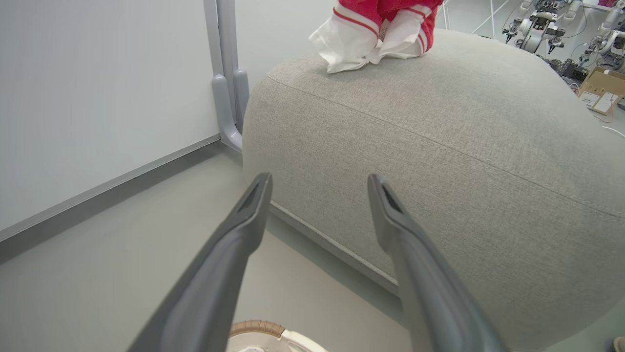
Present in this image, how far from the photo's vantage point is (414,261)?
6.8 centimetres

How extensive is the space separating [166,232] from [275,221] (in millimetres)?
226

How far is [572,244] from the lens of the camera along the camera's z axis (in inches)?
8.37

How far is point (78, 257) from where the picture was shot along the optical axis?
16.62 inches

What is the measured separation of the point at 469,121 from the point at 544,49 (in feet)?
8.81

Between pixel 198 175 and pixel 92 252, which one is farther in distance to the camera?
pixel 198 175

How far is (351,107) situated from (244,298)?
0.36m

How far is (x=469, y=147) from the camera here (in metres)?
0.25

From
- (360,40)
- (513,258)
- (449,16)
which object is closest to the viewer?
(513,258)

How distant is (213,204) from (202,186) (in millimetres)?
72

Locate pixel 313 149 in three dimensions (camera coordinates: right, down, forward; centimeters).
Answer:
(0.2, -2.6, 32.6)

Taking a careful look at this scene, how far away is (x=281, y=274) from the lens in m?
0.45

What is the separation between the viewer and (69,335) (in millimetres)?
330

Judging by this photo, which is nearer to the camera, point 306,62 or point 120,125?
point 306,62

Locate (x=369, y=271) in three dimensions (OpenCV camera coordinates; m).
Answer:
(0.091, 0.163, 0.380)

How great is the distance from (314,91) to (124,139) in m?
0.41

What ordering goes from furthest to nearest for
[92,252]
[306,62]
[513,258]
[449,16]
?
[449,16] > [92,252] > [306,62] > [513,258]

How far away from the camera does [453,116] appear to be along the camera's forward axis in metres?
0.28

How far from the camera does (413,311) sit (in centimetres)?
6.5

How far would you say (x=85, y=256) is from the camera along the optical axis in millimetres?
425

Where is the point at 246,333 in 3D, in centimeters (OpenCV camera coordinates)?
(-7.2, 17.9, 25.5)

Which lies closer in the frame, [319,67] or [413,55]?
[319,67]

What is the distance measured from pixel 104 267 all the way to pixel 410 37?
2.113 ft
